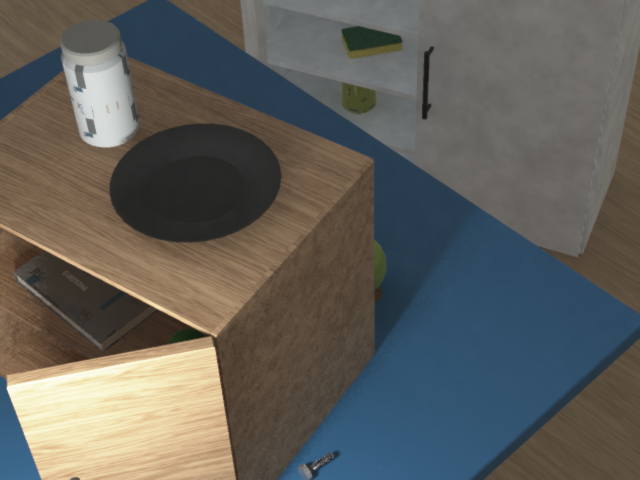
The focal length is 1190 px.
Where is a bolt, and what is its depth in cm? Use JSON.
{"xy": [312, 467], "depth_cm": 130.2}
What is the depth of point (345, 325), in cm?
130.1
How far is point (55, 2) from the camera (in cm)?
321.5
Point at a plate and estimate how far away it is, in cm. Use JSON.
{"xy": [195, 183], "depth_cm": 117.3}
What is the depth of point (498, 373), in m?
1.396
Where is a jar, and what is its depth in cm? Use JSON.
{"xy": [99, 83], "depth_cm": 115.3}
